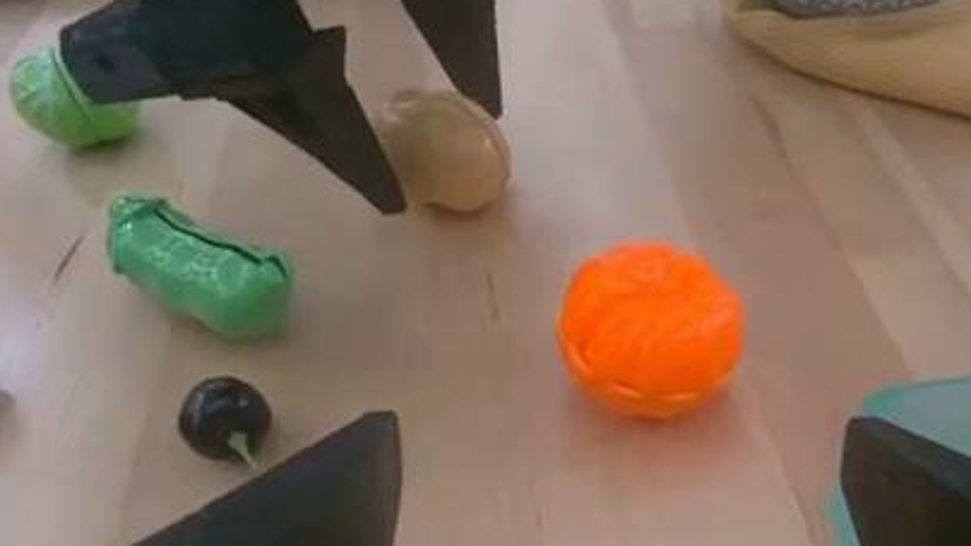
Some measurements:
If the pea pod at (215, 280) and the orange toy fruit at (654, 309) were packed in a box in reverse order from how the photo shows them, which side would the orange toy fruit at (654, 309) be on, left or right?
Left

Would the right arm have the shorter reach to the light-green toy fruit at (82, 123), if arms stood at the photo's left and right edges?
No

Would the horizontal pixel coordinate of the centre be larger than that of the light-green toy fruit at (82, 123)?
Yes

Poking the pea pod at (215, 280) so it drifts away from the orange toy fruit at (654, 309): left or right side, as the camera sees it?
Right

